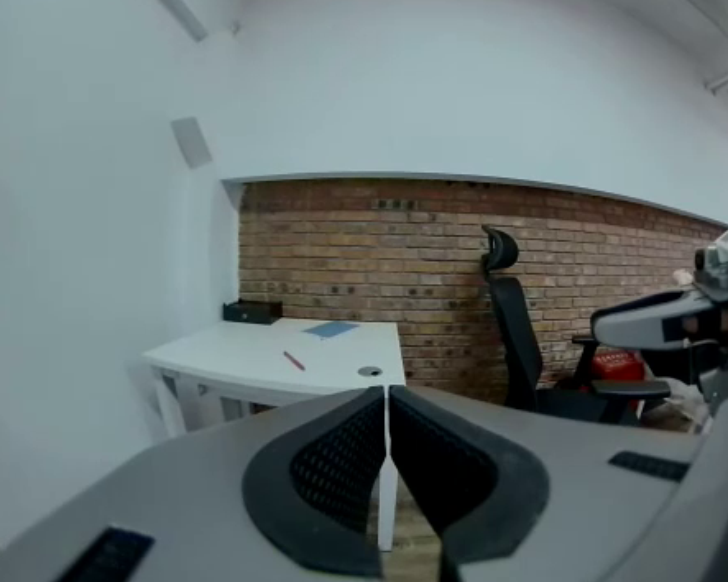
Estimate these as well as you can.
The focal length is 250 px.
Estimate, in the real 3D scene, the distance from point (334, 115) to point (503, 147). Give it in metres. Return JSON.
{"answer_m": 0.768}
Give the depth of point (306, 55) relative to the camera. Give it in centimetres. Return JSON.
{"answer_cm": 89.5}
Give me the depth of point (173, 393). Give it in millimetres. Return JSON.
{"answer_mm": 730}
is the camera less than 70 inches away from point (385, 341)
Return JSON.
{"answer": true}
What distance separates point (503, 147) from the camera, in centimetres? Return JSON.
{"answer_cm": 89.0}
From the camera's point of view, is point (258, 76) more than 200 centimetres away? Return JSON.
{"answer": false}
